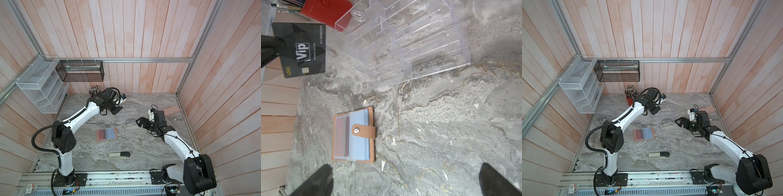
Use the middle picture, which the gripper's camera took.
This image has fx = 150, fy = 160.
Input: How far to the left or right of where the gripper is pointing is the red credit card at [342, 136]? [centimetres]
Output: left 15.9 centimetres
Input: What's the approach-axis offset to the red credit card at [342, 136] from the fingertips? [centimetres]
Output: 21.7 centimetres
